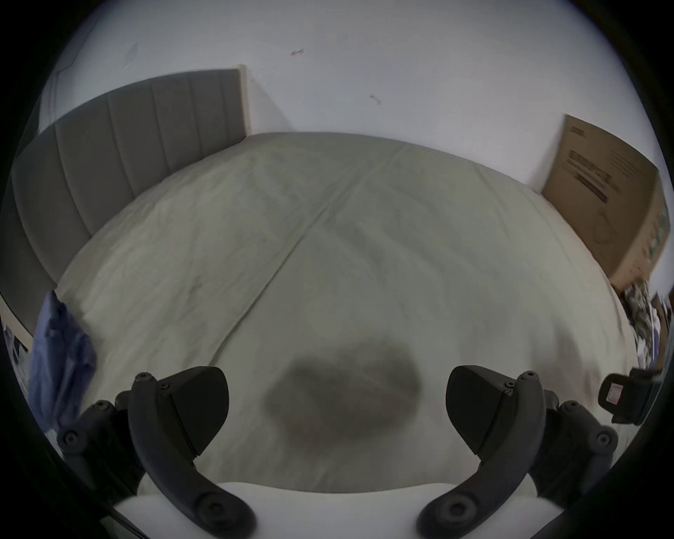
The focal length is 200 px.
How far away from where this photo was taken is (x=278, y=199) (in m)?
0.270

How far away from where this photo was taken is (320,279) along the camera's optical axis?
0.173 metres

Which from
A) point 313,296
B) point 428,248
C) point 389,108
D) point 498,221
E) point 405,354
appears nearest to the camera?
point 405,354

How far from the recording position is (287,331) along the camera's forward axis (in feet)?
0.455

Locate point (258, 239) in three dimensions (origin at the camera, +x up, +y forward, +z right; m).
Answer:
(0.034, 0.207, -0.088)

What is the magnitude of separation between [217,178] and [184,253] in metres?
0.244

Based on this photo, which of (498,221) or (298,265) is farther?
(498,221)

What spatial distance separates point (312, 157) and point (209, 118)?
19.92 inches

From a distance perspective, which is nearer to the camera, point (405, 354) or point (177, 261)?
point (405, 354)

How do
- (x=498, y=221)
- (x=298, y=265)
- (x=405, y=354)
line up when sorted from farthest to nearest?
(x=498, y=221)
(x=298, y=265)
(x=405, y=354)

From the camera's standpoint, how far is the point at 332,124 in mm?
705

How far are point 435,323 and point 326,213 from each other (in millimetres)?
180

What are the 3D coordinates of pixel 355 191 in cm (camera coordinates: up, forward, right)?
(12.4, 29.5, 2.8)

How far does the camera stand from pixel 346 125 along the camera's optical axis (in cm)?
69.6

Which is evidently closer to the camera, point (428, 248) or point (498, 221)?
point (428, 248)

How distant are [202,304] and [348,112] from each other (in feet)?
2.835

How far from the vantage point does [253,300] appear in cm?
15.4

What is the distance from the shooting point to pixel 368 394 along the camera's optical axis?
110 millimetres

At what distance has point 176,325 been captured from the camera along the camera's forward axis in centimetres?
13.0

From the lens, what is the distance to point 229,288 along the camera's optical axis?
16.1 centimetres

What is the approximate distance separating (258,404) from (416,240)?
0.719 ft

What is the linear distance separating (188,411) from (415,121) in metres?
0.941

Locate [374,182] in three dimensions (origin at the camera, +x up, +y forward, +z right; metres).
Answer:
(0.154, 0.324, 0.064)
